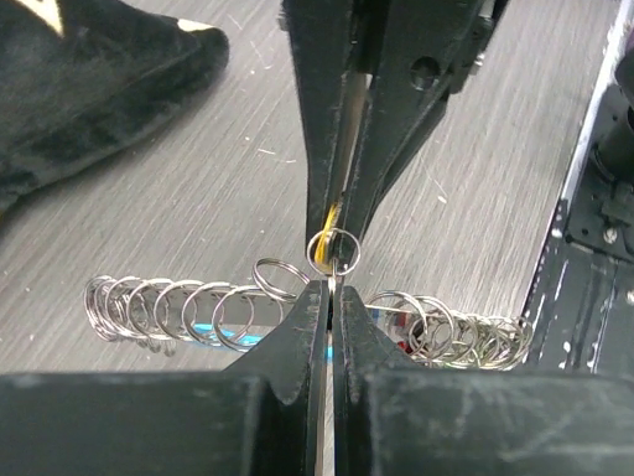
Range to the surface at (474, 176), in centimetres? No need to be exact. 45 cm
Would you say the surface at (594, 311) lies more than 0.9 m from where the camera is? No
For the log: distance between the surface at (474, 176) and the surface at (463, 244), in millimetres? 74 mm
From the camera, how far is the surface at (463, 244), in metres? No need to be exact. 0.42 m
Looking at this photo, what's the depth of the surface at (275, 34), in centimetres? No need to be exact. 54 cm
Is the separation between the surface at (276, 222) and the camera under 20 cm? No
